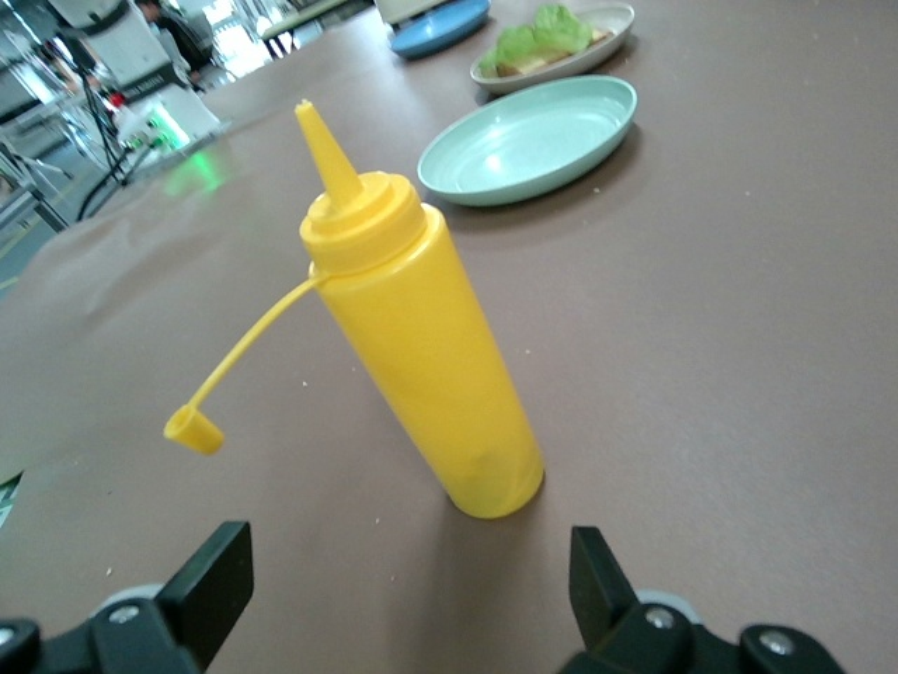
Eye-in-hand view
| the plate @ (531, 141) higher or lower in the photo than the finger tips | higher |
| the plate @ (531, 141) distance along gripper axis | 0.364 metres |
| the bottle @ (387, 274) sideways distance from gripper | left 0.008 metres |
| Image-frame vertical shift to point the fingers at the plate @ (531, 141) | up |
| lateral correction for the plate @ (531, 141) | right |
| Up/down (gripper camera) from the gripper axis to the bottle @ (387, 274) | up |
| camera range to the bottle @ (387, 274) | 0.156 metres |
